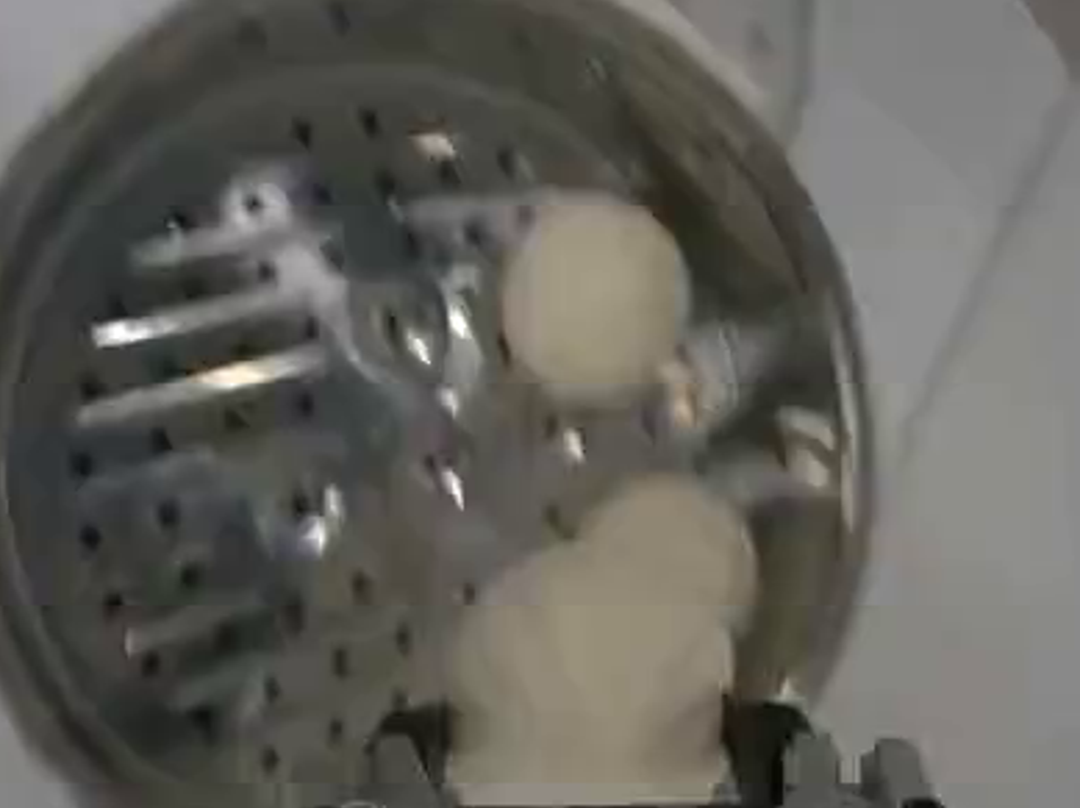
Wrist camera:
grip width for the loose baozi at [595, 287]: 7 cm.
